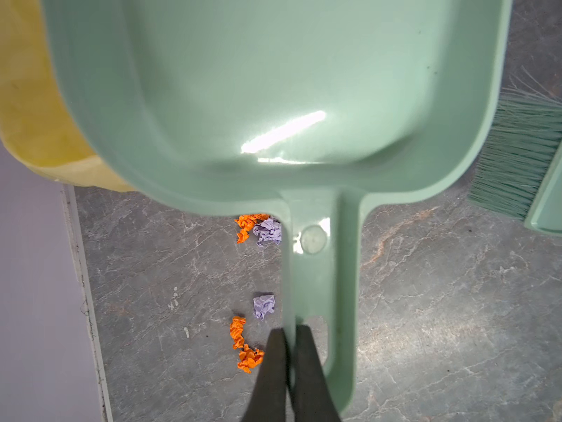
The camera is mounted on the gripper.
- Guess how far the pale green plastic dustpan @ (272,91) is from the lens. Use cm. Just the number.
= 8.7
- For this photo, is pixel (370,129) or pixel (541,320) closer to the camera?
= pixel (370,129)
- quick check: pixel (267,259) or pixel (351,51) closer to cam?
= pixel (351,51)
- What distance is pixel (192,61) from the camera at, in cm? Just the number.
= 7.8
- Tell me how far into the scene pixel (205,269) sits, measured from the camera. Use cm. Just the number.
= 40.2
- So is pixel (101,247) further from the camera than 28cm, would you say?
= Yes
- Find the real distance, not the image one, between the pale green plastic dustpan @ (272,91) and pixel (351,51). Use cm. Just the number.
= 3.4
